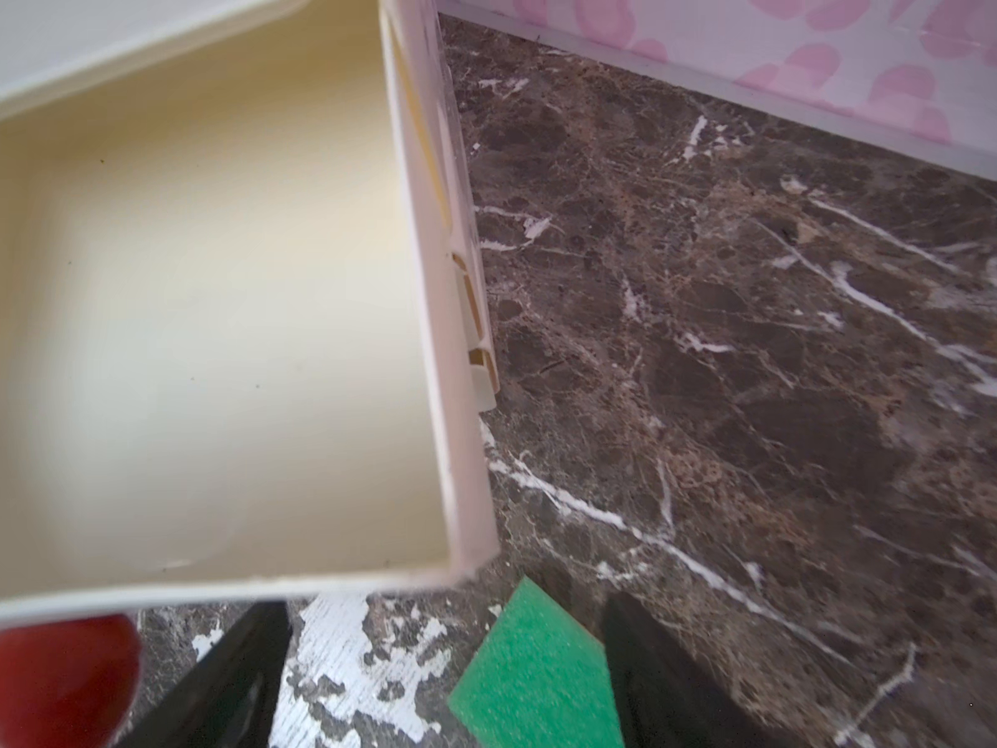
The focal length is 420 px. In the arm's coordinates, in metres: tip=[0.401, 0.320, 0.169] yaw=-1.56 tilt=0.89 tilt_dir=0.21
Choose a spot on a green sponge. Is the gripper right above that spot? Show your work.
Green sponge: at (531, 697)
Spot straight below the gripper: (509, 588)
Error right in the picture ≈ 0.010 m
Error up in the picture ≈ -0.043 m
Picture right, in the arm's axes = (cos(yaw), sin(yaw)) = (cos(-1.56), sin(-1.56)) = (0.011, -1.000)
Picture up, in the arm's axes = (-sin(yaw), cos(yaw)) = (1.000, 0.011)
Move = error right × picture right + error up × picture up = 0.010 × (0.011, -1.000) + (-0.043) × (1.000, 0.011) = (-0.043, -0.010) m
New position = tip + move = (0.401, 0.320) + (-0.043, -0.010) = (0.358, 0.310) m
Length of the move = √((-0.043)² + (-0.010)²) = 0.044 m
Lined up (within 0.02 m)? 0.044 ≥ 0.02, so no
